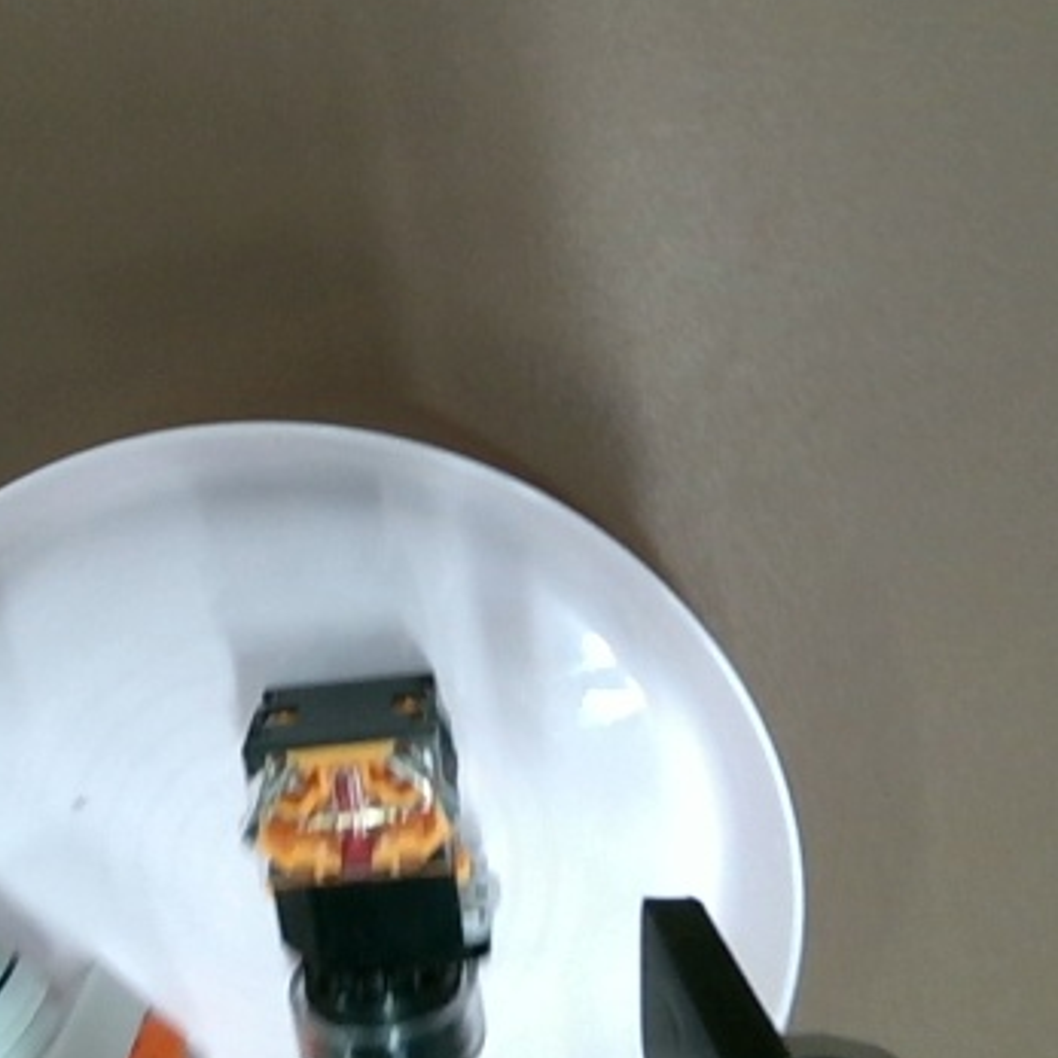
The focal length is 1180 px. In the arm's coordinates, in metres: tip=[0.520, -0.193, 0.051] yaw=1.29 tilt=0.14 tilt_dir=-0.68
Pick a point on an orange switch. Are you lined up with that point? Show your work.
Orange switch: at (364, 824)
Spot straight below the gripper: (312, 812)
Gap right in the image ≈ 0.009 m
Gap up in the image ≈ -0.002 m
Image right, in the arm's axes = (cos(yaw), sin(yaw)) = (cos(1.29), sin(1.29)) = (0.277, 0.961)
Image up, in the arm's axes = (-sin(yaw), cos(yaw)) = (-0.961, 0.277)
Move = gap right × image right + gap up × image up = 0.009 × (0.277, 0.961) + (-0.002) × (-0.961, 0.277) = (0.004, 0.008) m
Target = tip + move = (0.520, -0.193) + (0.004, 0.008) = (0.524, -0.185) m
Distance to move = √(0.004² + 0.008²) = 0.009 m
Lined up (within 0.02 m)? 0.009 < 0.02, so yes
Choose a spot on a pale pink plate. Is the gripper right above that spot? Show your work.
Pale pink plate: at (669, 733)
Spot straight below the gripper: (312, 812)
Gap right in the image ≈ 0.062 m
Gap up in the image ≈ 0.004 m
Image right, in the arm's axes = (cos(yaw), sin(yaw)) = (cos(1.29), sin(1.29)) = (0.277, 0.961)
Image up, in the arm's axes = (-sin(yaw), cos(yaw)) = (-0.961, 0.277)
Move = gap right × image right + gap up × image up = 0.062 × (0.277, 0.961) + 0.004 × (-0.961, 0.277) = (0.013, 0.061) m
Target = tip + move = (0.520, -0.193) + (0.013, 0.061) = (0.533, -0.132) m
Distance to move = √(0.013² + 0.061²) = 0.062 m
Lined up (within 0.02 m)? 0.062 ≥ 0.02, so no
